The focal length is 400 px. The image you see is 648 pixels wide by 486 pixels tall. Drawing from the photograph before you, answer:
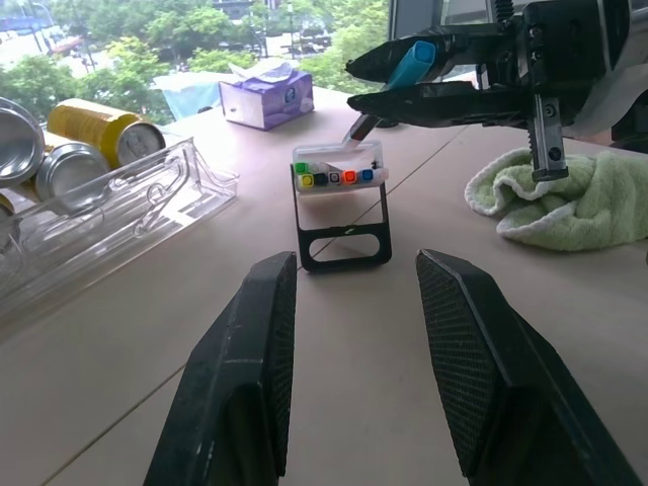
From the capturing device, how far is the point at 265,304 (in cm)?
7.1

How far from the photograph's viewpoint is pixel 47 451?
0.729ft

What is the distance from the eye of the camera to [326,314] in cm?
30.4

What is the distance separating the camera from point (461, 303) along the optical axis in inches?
2.87

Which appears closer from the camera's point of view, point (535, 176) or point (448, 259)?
point (448, 259)

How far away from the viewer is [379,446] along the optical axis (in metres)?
0.222

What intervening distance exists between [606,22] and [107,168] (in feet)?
1.122

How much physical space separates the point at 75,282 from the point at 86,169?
94 millimetres

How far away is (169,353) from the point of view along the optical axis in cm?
27.5

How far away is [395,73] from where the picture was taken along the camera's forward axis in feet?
0.673

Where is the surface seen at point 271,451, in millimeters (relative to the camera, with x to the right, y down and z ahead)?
(-9, 35, 66)

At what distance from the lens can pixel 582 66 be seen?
18.6 cm

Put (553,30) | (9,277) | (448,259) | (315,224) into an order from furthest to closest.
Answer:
(315,224), (9,277), (553,30), (448,259)

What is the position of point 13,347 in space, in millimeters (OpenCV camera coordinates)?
(-225, 74, 283)

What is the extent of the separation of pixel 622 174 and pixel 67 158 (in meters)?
0.460

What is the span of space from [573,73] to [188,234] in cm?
33.0

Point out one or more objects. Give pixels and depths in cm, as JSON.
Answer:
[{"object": "pen holder", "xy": [343, 212], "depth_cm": 37.7}]

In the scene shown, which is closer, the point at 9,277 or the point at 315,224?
the point at 9,277
